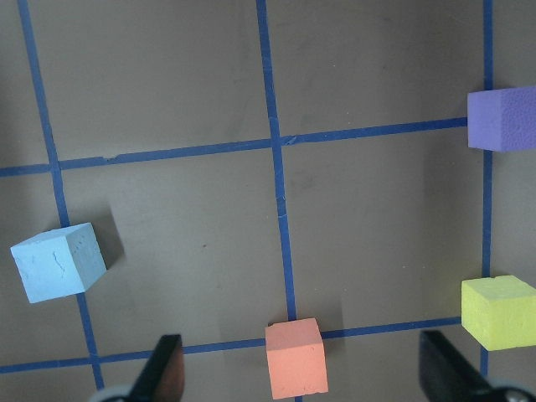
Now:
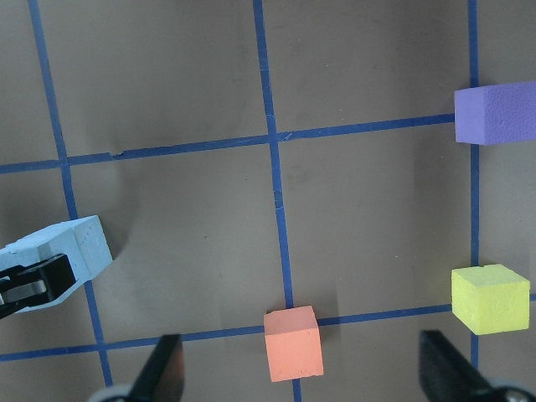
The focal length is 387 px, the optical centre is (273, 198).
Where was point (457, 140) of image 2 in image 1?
[470, 145]
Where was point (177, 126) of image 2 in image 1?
[175, 129]
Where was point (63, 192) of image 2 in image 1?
[53, 198]
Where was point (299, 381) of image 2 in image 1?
[302, 398]
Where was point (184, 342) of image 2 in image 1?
[181, 356]
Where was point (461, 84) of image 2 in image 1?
[474, 86]
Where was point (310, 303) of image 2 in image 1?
[313, 315]
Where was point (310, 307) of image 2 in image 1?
[313, 320]
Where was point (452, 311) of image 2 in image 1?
[462, 324]
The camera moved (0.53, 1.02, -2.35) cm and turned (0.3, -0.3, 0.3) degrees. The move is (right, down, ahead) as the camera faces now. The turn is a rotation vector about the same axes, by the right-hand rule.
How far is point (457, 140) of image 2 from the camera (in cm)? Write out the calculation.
Same point in image 1: (470, 145)
Lens distortion: small
With the camera's turn undone = (470, 145) rotated by (-0.3, 0.3, -0.3) degrees = (472, 146)
Shift in x = 472 - 457 = 15 px
Pixels from centre = 472 - 273 = 199 px
Depth = (focal length * move right - pixels from centre * move ahead) / shift = (387 * 0.53 - 199 * (-2.35)) / 15 = (205.11 - (-467.65)) / 15 = 672.76 / 15 = 44.9 cm
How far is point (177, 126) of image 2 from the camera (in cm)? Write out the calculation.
Same point in image 1: (175, 129)
Lens distortion: small
With the camera's turn undone = (175, 129) rotated by (-0.3, 0.3, -0.3) degrees = (177, 132)
Shift in y = 132 - 126 = 6 px, too small to triangulate
Estimated depth ~ 44.2 cm
